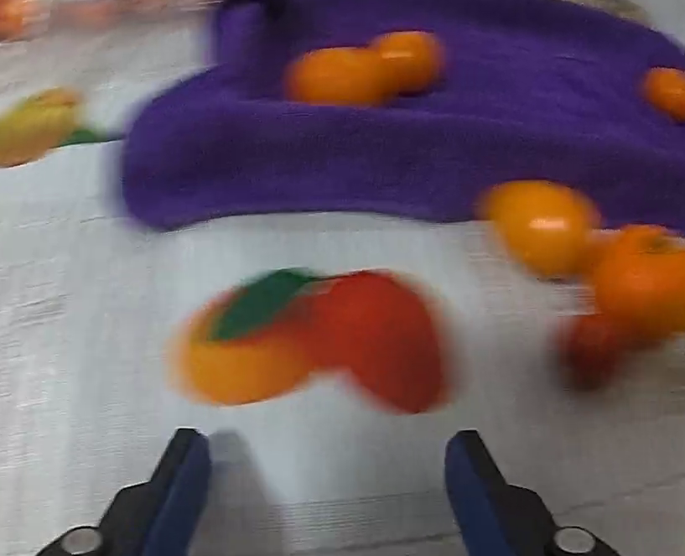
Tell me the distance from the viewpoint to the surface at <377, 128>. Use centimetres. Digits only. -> 16.8
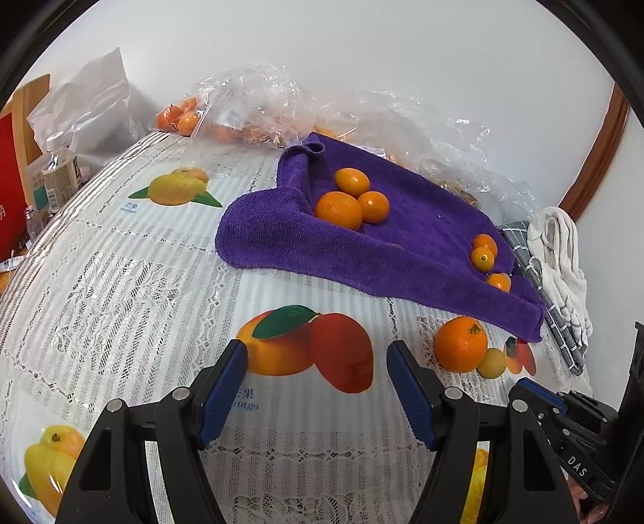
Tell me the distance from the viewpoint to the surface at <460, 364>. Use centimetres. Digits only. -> 14.2
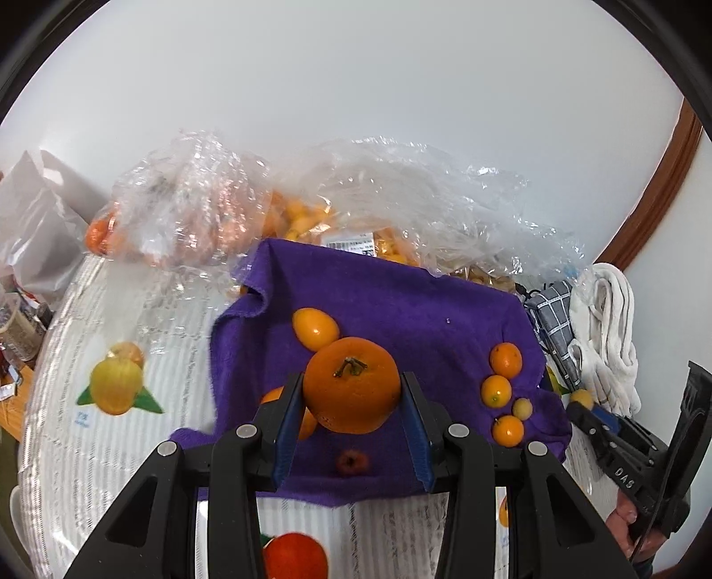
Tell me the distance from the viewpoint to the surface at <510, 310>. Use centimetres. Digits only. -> 31.7
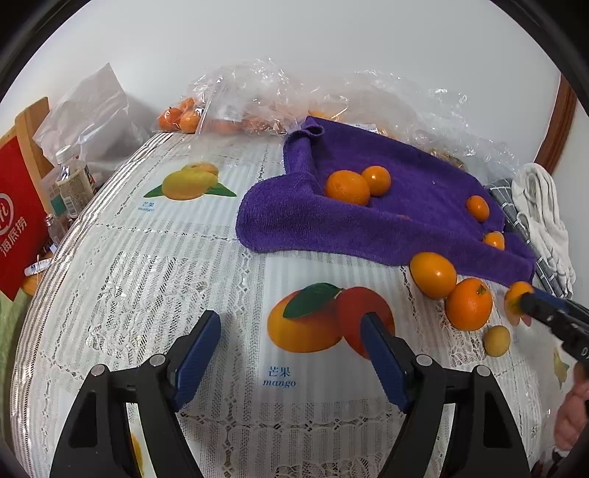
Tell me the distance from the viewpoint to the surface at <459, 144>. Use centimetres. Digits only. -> 28.2
